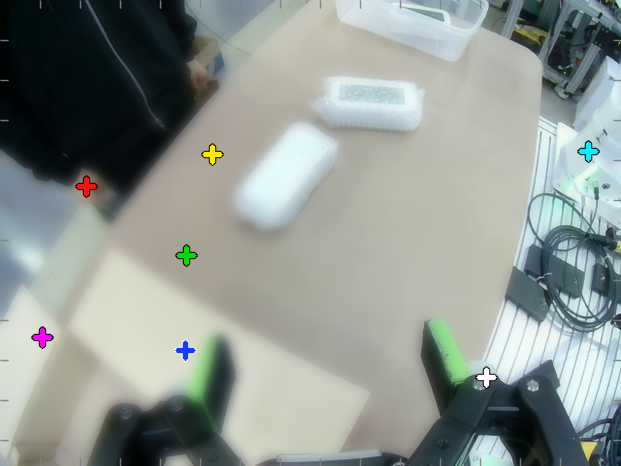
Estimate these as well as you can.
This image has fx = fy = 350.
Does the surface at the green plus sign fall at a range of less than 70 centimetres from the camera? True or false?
True
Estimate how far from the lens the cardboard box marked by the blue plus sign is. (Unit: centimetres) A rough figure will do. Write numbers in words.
Thirty-four centimetres
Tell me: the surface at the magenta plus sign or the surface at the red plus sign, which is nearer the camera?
The surface at the magenta plus sign
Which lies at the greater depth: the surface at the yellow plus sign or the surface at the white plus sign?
The surface at the yellow plus sign
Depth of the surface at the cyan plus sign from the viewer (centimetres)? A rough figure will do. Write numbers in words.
Fifty-nine centimetres
